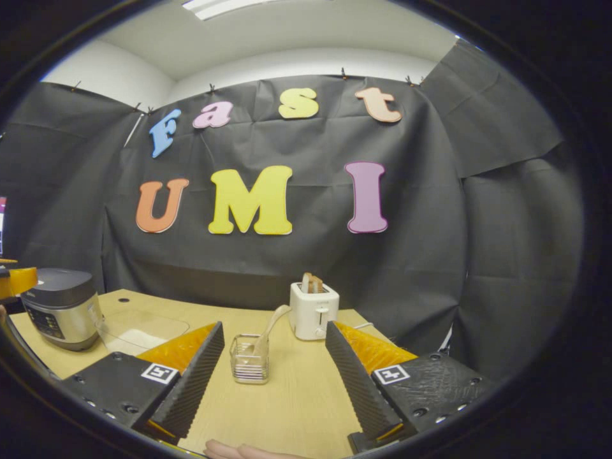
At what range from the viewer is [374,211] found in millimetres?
775

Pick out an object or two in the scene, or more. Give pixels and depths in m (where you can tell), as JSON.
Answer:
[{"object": "wooden spoon", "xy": [269, 329]}, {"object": "wire chopstick holder", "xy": [250, 358]}, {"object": "white toaster", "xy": [313, 311], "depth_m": 0.529}]

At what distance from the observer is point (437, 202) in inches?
28.78

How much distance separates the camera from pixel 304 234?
2.609 feet

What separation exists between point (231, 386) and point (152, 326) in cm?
40.8

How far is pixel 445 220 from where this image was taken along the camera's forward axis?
71.4 cm

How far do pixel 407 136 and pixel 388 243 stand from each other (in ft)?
1.78

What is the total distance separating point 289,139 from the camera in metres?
0.86

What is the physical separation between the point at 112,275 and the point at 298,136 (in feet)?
4.38

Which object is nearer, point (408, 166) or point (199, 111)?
point (408, 166)

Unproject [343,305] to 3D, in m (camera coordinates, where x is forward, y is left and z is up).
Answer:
(0.789, -0.163, -0.341)

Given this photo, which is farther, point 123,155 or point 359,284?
point 123,155

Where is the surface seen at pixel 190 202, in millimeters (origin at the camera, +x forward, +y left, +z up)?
(860, 525, 155)

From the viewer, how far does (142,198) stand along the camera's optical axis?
0.88m

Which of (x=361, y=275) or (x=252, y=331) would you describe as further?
(x=361, y=275)

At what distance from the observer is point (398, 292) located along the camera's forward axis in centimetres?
74.4

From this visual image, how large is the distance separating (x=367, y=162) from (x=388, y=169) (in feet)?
0.30

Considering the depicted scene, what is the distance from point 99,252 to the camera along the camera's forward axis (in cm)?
78.6
